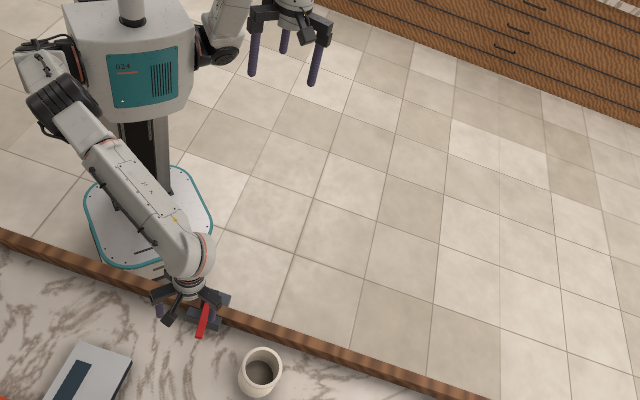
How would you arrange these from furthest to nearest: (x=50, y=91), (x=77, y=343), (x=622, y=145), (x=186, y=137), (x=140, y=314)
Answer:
(x=622, y=145) > (x=186, y=137) > (x=140, y=314) > (x=77, y=343) > (x=50, y=91)

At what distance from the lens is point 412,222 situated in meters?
2.703

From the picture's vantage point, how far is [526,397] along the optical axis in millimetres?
2230

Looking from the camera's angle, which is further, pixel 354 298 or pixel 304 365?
pixel 354 298

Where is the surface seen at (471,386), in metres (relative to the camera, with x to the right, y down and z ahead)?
(0.751, 0.925, 2.193)

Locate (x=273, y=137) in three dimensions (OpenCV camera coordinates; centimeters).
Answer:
(-29.7, -39.9, 282.5)

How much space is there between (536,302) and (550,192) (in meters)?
0.963

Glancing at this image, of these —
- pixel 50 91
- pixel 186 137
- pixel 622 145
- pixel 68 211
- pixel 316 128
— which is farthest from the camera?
pixel 622 145

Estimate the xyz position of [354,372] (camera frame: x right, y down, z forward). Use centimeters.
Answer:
(9.3, 46.3, 118.6)

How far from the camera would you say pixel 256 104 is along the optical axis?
2958 mm

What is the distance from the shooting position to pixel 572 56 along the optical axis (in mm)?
3641

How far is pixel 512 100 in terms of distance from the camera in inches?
146.98

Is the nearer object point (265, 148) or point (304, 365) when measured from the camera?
point (304, 365)

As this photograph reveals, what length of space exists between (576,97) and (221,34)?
145.73 inches

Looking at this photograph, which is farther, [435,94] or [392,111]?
[435,94]

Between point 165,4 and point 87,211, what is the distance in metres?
1.085

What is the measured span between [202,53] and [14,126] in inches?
67.51

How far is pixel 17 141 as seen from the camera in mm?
2357

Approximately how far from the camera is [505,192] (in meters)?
3.060

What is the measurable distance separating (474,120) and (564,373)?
189.0 cm

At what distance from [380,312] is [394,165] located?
1.055 meters

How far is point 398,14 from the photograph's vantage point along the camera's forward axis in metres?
3.737

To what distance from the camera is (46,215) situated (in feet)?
7.095
